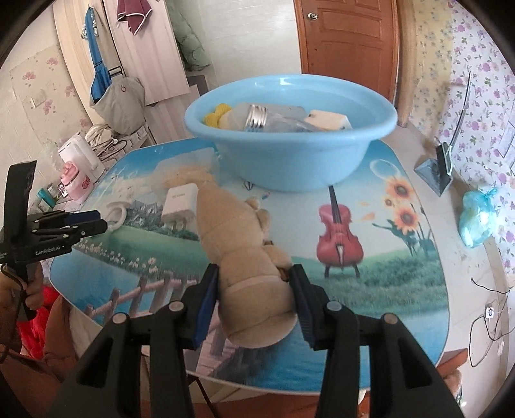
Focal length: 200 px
teleop here, will the tan plush toy near [256, 308] fit between the pads at 70 mm open?
Answer: Yes.
Please tell me the depth of the light blue basin near [304, 161] as seen from the camera.
Answer: Approximately 156 mm.
